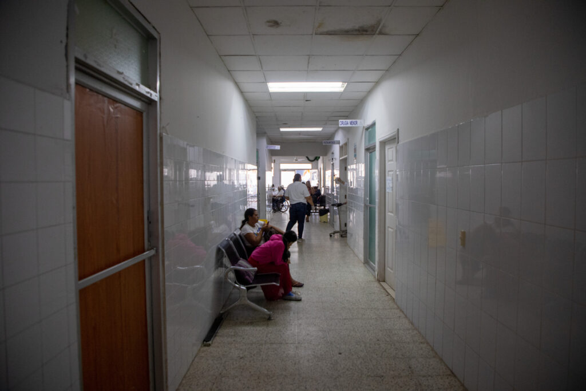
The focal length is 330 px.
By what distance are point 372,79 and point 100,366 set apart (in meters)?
4.51

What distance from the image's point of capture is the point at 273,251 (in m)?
3.78

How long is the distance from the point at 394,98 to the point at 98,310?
3740 millimetres

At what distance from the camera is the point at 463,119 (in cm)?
235

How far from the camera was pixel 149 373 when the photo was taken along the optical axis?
82.8 inches

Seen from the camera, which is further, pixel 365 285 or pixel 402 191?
pixel 365 285

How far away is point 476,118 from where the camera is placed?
7.12 feet

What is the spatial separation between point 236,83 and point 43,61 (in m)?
3.99

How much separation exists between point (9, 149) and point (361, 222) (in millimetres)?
5642

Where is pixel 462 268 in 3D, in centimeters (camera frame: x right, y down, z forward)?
(122, 53, 236)

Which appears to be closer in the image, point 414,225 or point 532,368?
point 532,368

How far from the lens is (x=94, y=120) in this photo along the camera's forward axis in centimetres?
153

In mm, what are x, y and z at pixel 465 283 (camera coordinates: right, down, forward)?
(1226, 622, 2316)

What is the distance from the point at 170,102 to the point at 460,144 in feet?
6.86

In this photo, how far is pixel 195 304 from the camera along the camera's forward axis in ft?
9.18

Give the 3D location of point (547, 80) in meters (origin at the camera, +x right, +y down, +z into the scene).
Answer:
(1.23, -0.55, 1.57)

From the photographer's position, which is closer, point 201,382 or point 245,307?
point 201,382

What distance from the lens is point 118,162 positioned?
1.74 metres

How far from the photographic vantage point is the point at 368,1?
2656 millimetres

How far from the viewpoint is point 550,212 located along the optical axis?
1.54 metres

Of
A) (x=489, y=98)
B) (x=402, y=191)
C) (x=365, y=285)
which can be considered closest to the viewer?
(x=489, y=98)

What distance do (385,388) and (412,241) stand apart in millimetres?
1498

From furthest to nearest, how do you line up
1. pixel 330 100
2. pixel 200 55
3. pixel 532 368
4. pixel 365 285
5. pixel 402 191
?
pixel 330 100, pixel 365 285, pixel 402 191, pixel 200 55, pixel 532 368
